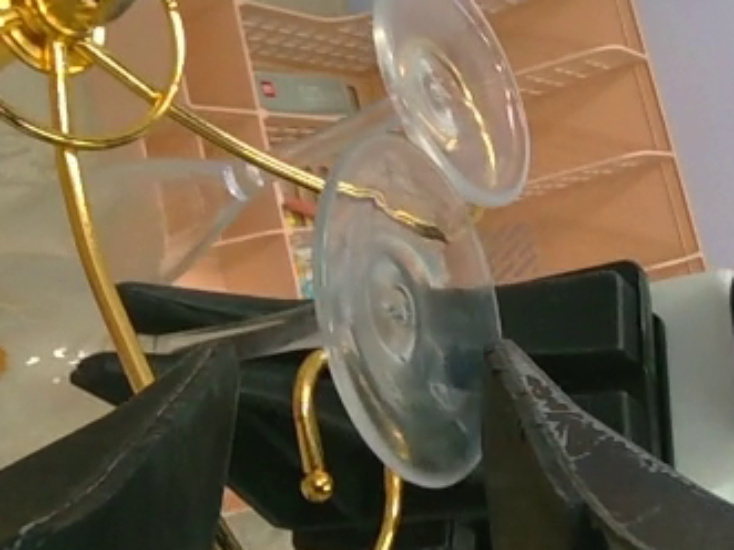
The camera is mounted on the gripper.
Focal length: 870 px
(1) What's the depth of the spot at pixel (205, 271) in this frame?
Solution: 22.9 inches
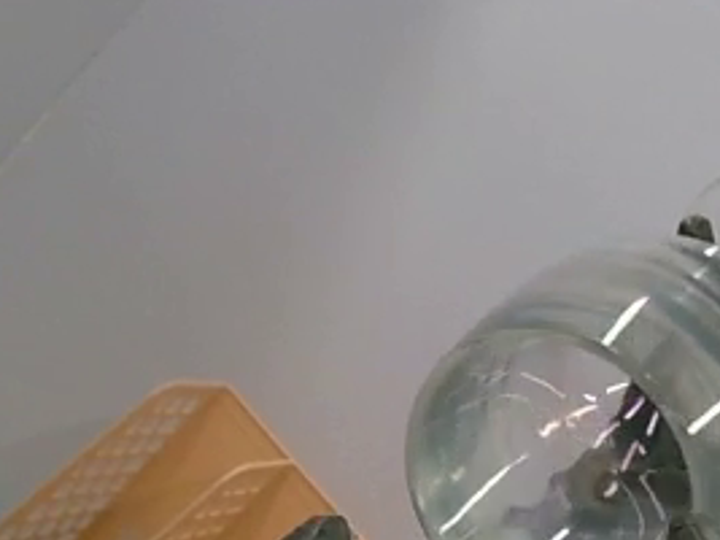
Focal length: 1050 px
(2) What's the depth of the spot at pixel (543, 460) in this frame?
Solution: 8.4 inches
